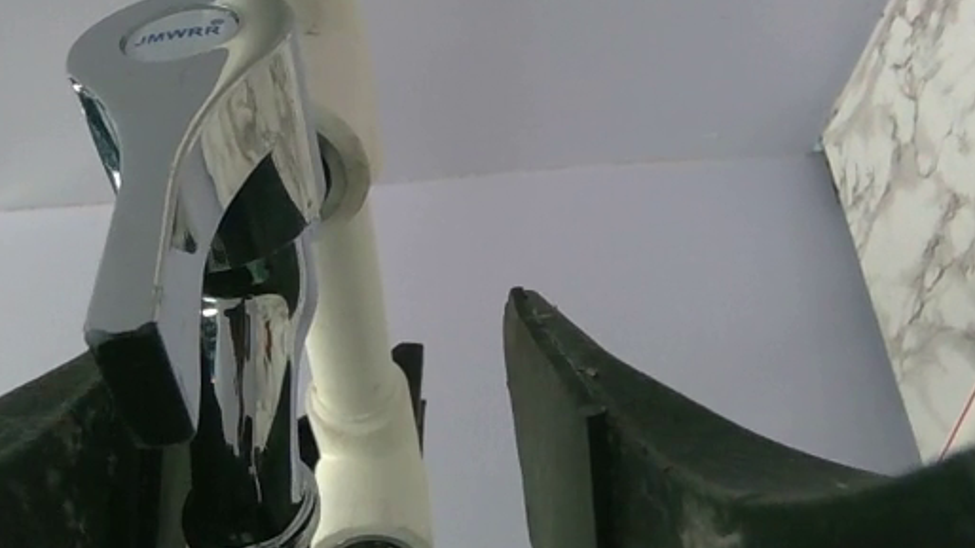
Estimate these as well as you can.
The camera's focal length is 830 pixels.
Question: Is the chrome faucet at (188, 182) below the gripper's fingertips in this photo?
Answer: no

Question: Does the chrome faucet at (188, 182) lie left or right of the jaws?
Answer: left

